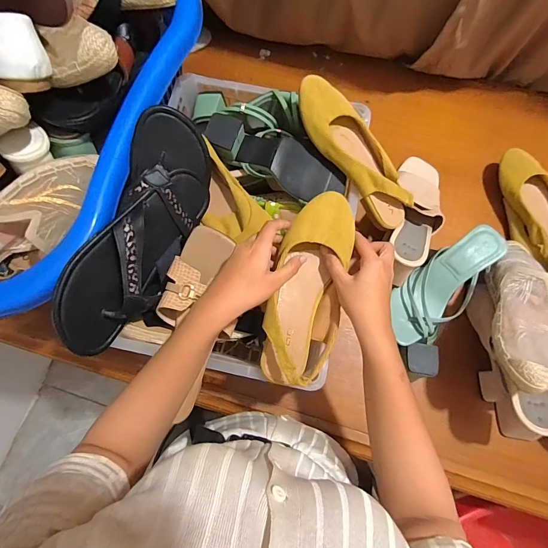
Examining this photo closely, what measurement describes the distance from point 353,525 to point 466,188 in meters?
0.649

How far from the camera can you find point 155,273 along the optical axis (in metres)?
0.472

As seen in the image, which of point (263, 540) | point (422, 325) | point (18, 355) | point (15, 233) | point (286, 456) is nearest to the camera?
point (263, 540)

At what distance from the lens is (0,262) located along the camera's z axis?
1.440 ft

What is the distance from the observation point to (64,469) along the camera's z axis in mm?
300

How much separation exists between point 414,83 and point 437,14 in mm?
165

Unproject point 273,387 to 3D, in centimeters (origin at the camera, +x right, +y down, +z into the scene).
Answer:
(-0.1, 18.8, 57.4)

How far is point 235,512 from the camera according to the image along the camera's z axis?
0.231 meters

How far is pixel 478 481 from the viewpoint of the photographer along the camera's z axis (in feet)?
1.772

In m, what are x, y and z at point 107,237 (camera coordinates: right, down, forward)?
(-0.198, -0.044, 0.413)

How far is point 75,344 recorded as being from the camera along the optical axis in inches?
16.01

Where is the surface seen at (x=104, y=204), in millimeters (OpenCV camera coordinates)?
(-208, -85, 427)

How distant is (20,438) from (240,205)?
4.549ft

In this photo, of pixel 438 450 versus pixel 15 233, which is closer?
pixel 15 233

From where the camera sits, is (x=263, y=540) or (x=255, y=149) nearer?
(x=263, y=540)

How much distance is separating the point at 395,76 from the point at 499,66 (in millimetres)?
198

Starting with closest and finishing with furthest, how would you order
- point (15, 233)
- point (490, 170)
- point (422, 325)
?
point (15, 233) → point (422, 325) → point (490, 170)

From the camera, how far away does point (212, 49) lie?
0.762 m

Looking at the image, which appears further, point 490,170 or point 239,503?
point 490,170

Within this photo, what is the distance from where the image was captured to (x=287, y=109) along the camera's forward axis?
1.751ft

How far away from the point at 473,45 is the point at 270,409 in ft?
2.404

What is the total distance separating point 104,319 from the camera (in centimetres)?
43.0

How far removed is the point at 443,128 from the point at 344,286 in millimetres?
515
